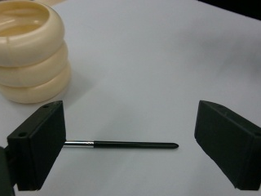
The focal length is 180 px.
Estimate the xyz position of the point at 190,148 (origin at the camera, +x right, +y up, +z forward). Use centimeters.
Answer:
(7.3, -6.1, 22.2)

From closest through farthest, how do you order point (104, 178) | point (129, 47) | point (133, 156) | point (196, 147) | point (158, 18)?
point (104, 178) → point (133, 156) → point (196, 147) → point (129, 47) → point (158, 18)

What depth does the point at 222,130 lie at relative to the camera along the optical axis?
0.270 feet

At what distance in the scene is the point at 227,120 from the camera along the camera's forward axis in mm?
80

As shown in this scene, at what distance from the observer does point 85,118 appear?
22.6cm

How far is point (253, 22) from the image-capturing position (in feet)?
1.553

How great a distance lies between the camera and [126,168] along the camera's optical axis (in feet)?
0.635

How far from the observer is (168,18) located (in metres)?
0.433

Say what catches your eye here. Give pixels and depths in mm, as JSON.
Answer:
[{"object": "pen", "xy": [127, 144], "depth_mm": 208}]

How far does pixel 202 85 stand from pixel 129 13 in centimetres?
25.3

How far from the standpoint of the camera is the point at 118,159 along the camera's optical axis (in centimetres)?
19.9

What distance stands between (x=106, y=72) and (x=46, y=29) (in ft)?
0.398

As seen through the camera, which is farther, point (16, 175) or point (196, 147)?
point (196, 147)

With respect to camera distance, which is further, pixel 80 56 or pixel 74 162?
pixel 80 56

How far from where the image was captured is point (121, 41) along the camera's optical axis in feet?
1.133

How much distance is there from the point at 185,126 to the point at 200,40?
230 millimetres

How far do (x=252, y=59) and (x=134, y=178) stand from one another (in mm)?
338

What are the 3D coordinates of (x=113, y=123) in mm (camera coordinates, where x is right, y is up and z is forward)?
(-22, -32, 228)
